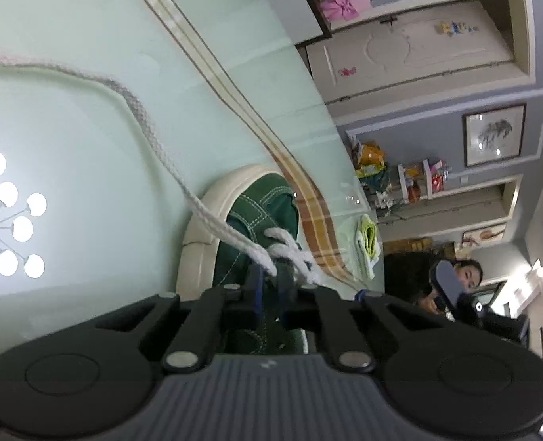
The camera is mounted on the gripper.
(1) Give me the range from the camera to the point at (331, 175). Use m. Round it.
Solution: Roughly 0.6 metres
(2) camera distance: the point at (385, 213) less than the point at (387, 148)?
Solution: No
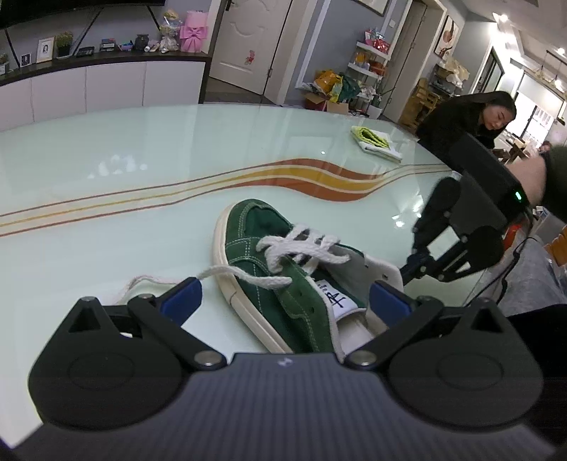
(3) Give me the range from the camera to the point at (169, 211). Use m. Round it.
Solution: Roughly 0.3 metres
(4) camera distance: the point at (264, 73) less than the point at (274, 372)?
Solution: No
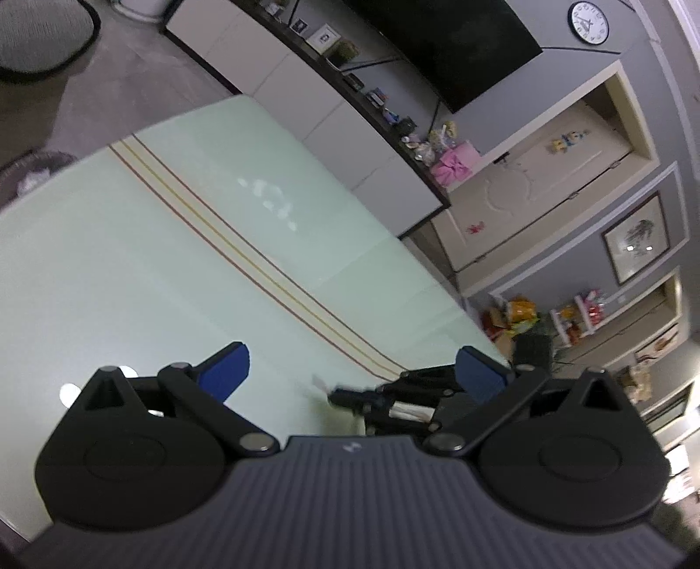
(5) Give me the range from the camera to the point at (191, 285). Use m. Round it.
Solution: Roughly 0.3 metres
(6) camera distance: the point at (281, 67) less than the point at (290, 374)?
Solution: No
